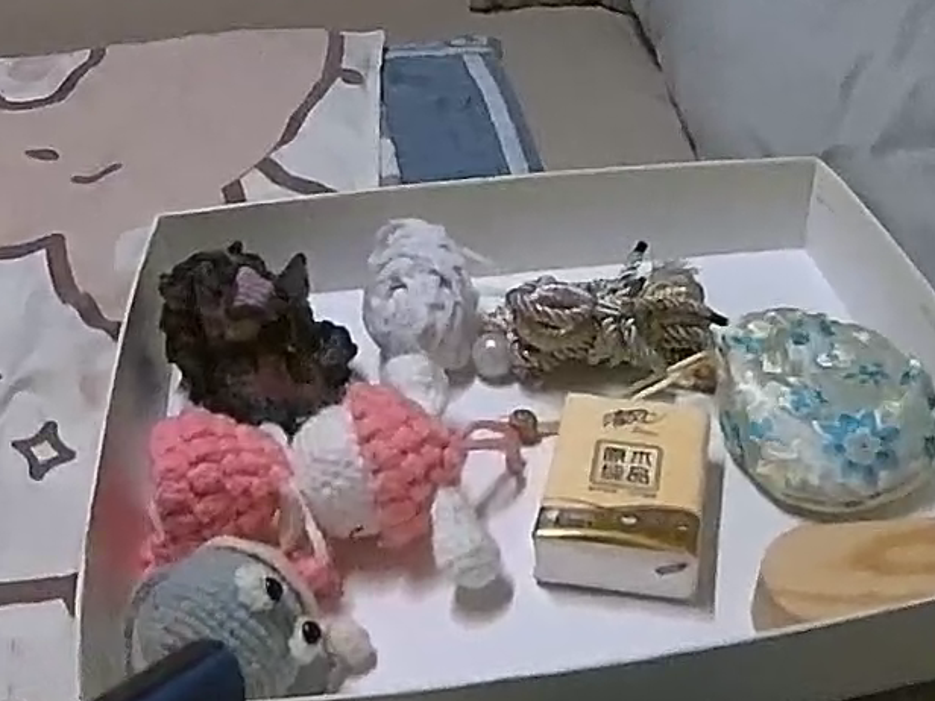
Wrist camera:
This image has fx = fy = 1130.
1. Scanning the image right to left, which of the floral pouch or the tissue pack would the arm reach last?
The tissue pack.
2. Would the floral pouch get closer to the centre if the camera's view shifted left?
No.
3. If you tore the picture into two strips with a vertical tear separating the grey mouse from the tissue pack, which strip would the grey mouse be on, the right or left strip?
Left.
